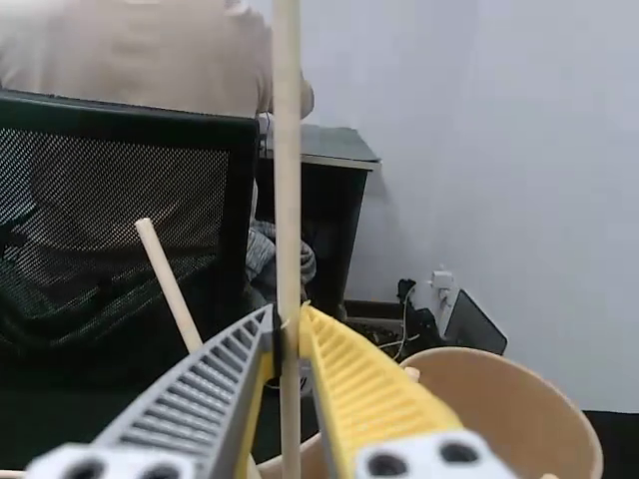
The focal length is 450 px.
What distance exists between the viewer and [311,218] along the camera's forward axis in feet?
4.559

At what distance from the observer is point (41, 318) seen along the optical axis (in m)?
0.597

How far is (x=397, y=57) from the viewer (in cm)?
139.9

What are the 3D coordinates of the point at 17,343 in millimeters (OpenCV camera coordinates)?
(-390, 148, 608)

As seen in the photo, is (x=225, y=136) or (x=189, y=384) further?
(x=225, y=136)

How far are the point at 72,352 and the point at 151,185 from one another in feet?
0.926

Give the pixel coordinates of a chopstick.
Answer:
(288, 150)

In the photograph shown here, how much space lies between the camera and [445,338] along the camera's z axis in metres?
1.446

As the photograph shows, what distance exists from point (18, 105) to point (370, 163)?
921 mm

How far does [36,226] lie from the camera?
1.768ft

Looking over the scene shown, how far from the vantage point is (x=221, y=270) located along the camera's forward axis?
0.592 metres

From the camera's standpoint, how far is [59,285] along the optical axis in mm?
590

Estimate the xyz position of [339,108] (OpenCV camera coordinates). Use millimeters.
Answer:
(101, -404, 1466)

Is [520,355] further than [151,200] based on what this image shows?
Yes

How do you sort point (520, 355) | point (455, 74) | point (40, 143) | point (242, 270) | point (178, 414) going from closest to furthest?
point (178, 414) < point (40, 143) < point (242, 270) < point (520, 355) < point (455, 74)

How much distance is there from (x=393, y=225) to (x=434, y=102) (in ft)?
1.360

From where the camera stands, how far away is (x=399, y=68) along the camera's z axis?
1406 mm

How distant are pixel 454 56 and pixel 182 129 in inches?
45.22
